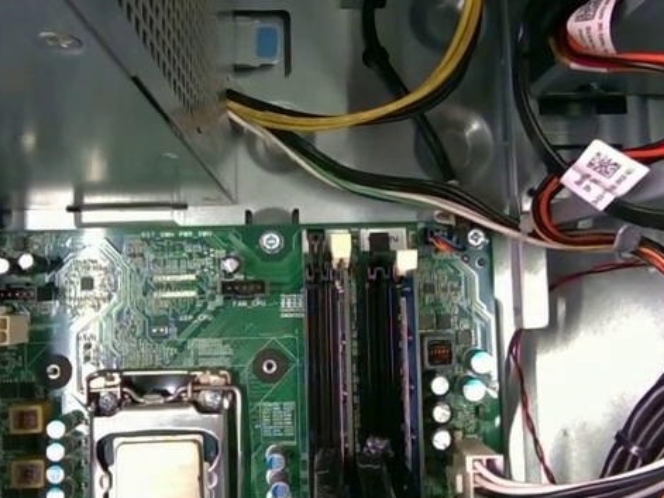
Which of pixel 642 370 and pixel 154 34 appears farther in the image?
pixel 642 370

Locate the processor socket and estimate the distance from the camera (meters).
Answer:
[164,476], 0.183 meters

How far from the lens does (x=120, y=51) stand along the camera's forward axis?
0.253 feet

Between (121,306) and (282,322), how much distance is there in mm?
56

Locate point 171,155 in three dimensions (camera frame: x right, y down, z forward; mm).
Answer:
(-38, -22, 131)

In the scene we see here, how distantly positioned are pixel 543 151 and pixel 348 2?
111 mm

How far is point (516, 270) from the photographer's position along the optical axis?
207 millimetres

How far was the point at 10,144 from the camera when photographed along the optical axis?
0.116 m

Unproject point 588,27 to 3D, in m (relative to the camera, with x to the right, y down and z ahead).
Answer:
(0.068, -0.058, 0.149)

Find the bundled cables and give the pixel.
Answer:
[656, 476]

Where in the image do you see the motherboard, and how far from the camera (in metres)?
(178, 306), 0.194 metres

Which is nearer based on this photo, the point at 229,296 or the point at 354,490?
the point at 354,490

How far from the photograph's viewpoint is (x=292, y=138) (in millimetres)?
190

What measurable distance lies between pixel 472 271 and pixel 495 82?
74 millimetres

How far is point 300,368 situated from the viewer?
0.194 metres

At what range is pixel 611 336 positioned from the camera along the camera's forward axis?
0.217 m

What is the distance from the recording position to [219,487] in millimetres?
185

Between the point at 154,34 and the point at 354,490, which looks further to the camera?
the point at 354,490

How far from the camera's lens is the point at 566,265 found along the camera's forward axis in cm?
21.5

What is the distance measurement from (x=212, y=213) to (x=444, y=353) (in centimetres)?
9.6
